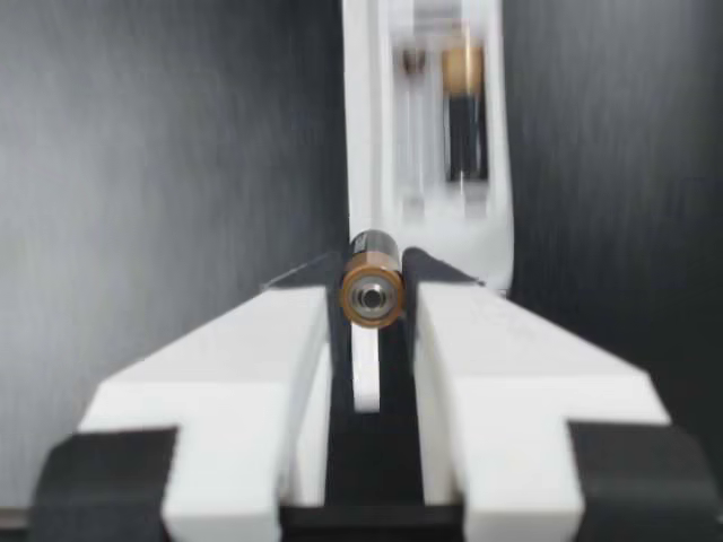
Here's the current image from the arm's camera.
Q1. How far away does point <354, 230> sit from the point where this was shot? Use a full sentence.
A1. Point <354, 230> is at a depth of 10.0 inches.

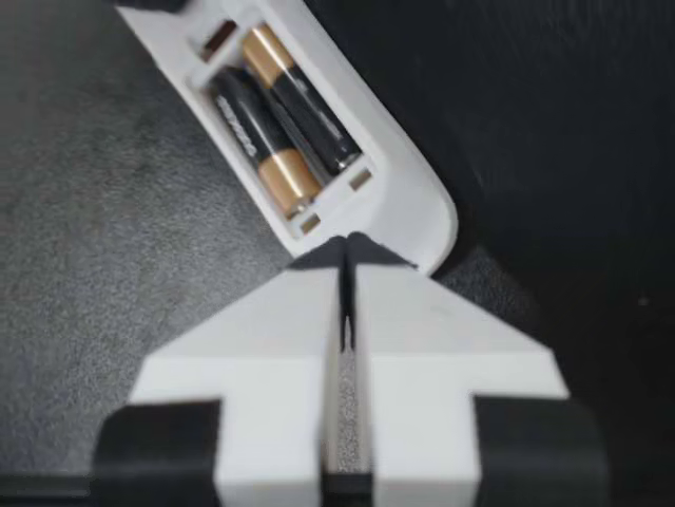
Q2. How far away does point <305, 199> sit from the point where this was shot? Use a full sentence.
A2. Point <305, 199> is at a depth of 7.3 inches.

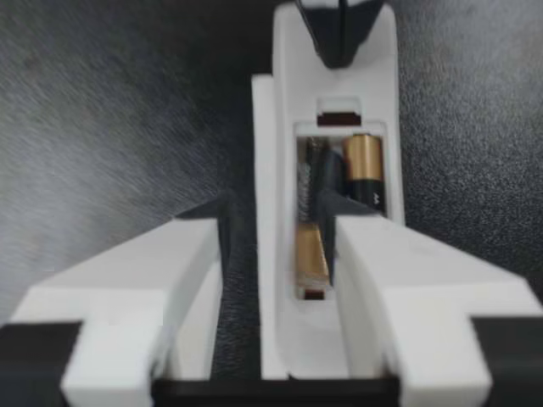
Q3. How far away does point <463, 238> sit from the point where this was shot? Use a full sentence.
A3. Point <463, 238> is at a depth of 8.0 inches.

